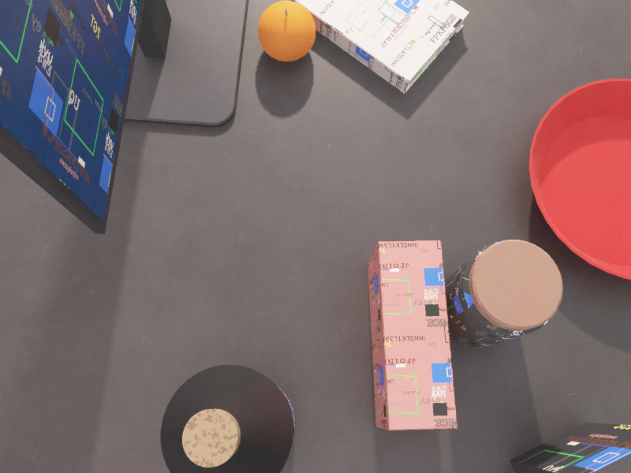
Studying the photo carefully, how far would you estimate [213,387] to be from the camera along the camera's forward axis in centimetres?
38.0

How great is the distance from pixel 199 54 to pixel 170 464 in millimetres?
505

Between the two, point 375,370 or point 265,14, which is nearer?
point 375,370

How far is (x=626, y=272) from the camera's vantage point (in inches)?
25.45

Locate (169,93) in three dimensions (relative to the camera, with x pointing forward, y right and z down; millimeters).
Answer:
(713, -173, -170)

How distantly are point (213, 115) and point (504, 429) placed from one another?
47.5 cm

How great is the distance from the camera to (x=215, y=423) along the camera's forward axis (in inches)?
12.85

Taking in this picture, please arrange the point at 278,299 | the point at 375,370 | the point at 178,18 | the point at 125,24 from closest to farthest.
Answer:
the point at 125,24 < the point at 375,370 < the point at 278,299 < the point at 178,18

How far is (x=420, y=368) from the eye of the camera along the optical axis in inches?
21.62

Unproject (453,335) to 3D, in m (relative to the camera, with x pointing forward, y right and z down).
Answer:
(0.635, 0.146, 0.105)

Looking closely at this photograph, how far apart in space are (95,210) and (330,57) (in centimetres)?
37.4

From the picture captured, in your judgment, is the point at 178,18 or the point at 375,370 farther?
the point at 178,18

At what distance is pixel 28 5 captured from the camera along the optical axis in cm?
36.6

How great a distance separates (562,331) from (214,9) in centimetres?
56.1

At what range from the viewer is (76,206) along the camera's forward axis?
0.464 meters

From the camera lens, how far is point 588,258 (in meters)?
0.650

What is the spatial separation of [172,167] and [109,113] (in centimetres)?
18.2

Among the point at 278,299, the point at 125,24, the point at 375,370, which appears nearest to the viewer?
the point at 125,24

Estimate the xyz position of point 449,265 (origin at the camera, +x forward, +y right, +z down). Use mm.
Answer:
(675, 150, 32)

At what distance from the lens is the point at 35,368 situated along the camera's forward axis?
63.3 cm

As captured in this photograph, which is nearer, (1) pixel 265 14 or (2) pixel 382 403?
(2) pixel 382 403

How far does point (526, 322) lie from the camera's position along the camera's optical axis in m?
0.520

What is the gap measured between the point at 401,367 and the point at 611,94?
1.390ft
